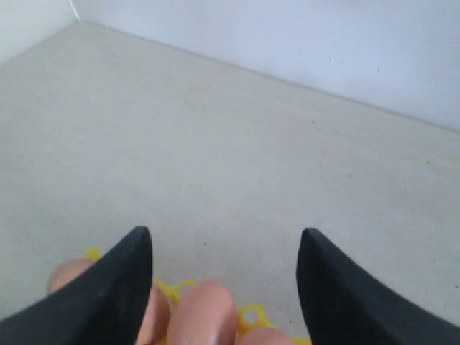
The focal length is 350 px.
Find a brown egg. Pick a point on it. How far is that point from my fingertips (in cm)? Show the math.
Where the fingertips would meet: at (227, 251), depth ~ 12.0 cm
Brown egg: at (203, 318), depth ~ 20.6 cm
Forward = object depth - fingertip depth = 20.6 - 12.0 = 8.6 cm
Right of the fingertips ~ -1.4 cm
Down from the fingertips ~ 6.1 cm
Distance = sqrt(forward**2 + right**2 + down**2) = sqrt(8.6**2 + (-1.4)**2 + 6.1**2) = 10.6 cm
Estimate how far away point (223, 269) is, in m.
0.297
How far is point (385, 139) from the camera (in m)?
0.358
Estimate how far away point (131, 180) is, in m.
0.386
